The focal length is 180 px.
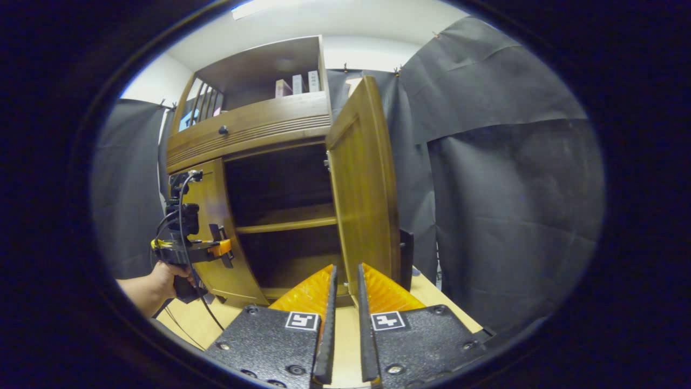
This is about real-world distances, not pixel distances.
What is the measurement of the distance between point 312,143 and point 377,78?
1.017 metres

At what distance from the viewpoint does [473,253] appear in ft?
1.770

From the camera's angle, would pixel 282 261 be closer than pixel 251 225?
No

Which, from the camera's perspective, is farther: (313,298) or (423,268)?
(423,268)

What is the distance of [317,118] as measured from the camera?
0.342m

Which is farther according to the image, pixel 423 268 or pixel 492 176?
pixel 423 268

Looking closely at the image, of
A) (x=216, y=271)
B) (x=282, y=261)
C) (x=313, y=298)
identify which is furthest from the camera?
(x=282, y=261)

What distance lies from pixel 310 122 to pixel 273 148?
0.103m

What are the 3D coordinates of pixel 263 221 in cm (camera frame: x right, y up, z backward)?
(-23.8, -7.3, -45.4)

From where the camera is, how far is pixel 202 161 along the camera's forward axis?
12.26 inches

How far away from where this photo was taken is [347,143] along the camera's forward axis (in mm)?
181

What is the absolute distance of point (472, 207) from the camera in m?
0.547

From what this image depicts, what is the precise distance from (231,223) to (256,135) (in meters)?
0.230

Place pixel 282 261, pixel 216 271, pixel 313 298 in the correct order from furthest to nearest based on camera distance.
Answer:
pixel 282 261, pixel 216 271, pixel 313 298

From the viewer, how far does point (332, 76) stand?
2.887ft

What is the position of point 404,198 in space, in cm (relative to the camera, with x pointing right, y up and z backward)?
(29.5, 0.4, -84.5)

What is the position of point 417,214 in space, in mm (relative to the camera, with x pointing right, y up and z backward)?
(367, -95, -846)

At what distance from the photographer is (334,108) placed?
86.1 centimetres

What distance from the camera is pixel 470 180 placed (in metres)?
0.542

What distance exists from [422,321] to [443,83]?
0.888m

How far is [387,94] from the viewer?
0.919 metres

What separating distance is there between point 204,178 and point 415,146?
1000 mm

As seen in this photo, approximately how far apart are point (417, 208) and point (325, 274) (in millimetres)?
826
